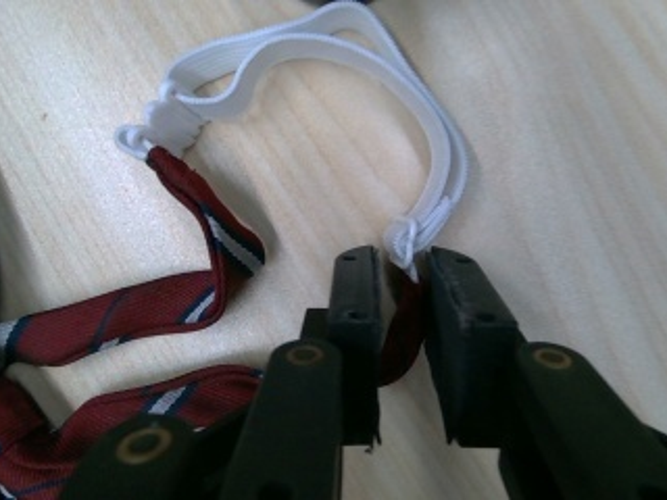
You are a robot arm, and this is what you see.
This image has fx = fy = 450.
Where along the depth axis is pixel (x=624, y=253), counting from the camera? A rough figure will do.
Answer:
0.11 m
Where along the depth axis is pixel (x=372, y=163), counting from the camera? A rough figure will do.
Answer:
0.11 m
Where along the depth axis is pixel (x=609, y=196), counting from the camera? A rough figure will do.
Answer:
0.11 m
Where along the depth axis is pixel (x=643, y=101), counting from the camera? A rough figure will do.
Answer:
0.11 m
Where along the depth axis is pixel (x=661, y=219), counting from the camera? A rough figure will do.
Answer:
0.11 m
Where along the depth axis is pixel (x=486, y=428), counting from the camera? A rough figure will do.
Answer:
0.07 m
